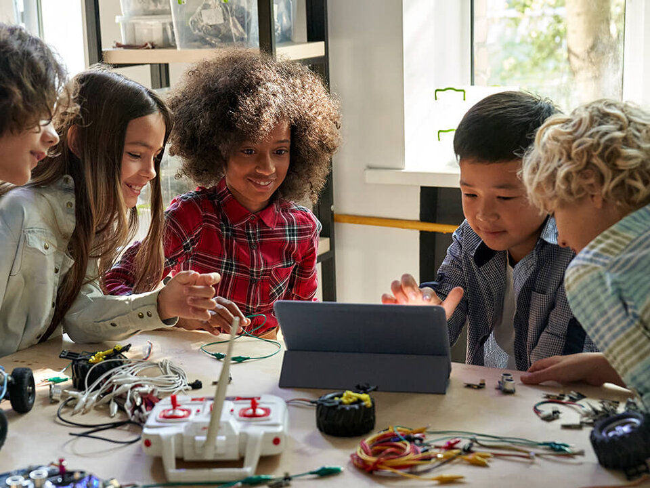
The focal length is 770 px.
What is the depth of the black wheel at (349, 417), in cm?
91.3
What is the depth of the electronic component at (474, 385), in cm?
106.2
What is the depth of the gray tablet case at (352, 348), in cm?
107.7
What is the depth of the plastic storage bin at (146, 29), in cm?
219.7
